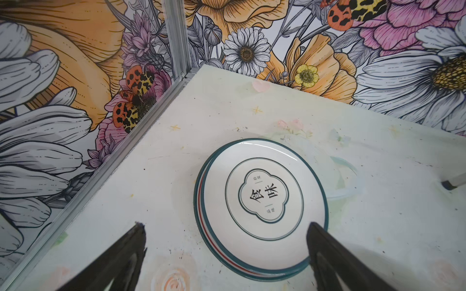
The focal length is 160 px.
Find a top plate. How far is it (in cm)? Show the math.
Position in the image: (262, 195)
Edge pixels: (233, 260), (291, 150)
Apparent span = √((291 - 233)² + (260 - 150)²) = 124 px
Real span ≈ 17.7 cm
Depth = focal length · real span / apparent span = 160 · 17.7 / 124 = 22.8 cm
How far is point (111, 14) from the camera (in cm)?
28.2
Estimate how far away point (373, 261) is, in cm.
23.7
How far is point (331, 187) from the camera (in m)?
0.299
